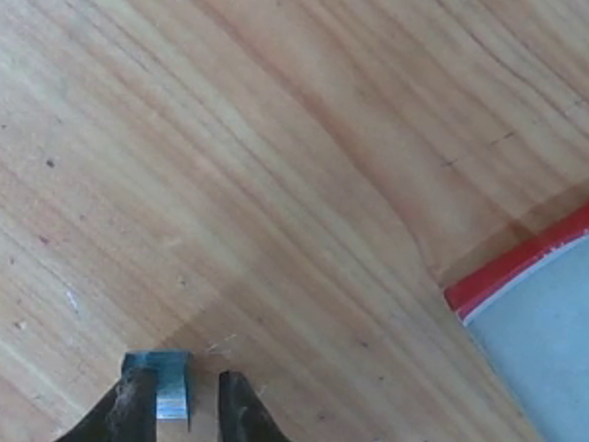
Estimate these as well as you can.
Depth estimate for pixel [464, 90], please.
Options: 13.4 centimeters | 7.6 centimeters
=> 13.4 centimeters
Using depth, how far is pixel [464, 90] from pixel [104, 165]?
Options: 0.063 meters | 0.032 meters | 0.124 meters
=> 0.063 meters
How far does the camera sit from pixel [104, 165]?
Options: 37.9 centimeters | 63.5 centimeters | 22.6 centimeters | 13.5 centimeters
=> 13.5 centimeters
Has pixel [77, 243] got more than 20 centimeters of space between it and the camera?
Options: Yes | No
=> No
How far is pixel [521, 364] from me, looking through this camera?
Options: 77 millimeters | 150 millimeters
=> 150 millimeters
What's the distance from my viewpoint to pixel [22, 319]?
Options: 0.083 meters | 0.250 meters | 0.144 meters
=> 0.144 meters
